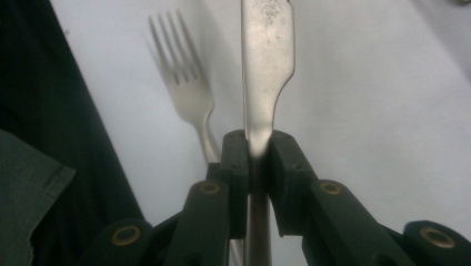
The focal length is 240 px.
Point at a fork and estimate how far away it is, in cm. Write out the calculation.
Pixel: (180, 69)
Edges: (170, 94), (206, 80)
Apparent span = √((206 − 170)² + (94 − 80)²) = 39 px
Real span ≈ 2.3 cm
Distance from the camera = focal length × real span ÷ apparent span = 240 × 2.3 ÷ 39 = 14.2 cm
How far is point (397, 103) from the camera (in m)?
0.153
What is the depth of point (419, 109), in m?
0.153
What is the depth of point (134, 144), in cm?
14.6
